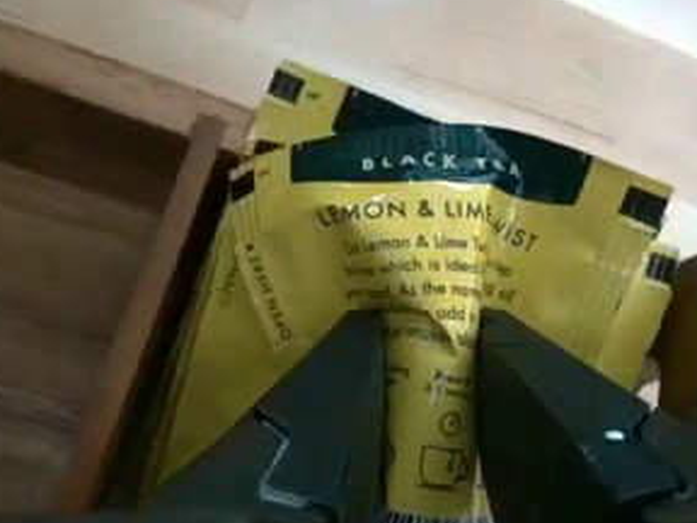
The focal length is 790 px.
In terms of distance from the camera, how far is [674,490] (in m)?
0.062

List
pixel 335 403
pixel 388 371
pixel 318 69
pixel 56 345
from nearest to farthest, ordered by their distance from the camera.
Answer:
pixel 335 403 → pixel 388 371 → pixel 56 345 → pixel 318 69

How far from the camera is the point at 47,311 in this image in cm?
14.7

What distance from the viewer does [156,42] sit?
17.4cm

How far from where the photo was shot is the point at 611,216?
4.18 inches

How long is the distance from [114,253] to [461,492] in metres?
0.084

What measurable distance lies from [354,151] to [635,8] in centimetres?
14.2

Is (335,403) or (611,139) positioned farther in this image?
(611,139)

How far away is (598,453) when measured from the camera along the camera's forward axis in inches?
2.70

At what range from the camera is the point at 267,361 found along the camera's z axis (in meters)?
0.108

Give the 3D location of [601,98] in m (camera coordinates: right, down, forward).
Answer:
(0.065, -0.042, 0.197)

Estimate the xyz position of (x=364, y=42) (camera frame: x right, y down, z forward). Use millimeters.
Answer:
(4, -52, 186)

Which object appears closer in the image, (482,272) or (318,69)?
(482,272)

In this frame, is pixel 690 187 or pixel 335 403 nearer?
pixel 335 403

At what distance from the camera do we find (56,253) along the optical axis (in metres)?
0.149

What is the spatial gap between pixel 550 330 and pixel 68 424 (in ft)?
0.287

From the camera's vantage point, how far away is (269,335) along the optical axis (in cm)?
10.8

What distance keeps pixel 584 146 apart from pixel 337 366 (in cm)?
12.8

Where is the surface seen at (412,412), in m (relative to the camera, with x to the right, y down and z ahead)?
(0.008, 0.018, 0.097)

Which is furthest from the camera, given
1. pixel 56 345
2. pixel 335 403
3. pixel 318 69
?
pixel 318 69

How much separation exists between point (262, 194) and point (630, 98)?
12.9cm

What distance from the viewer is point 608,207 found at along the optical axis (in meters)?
0.106

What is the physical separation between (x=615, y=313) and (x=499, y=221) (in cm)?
2.2
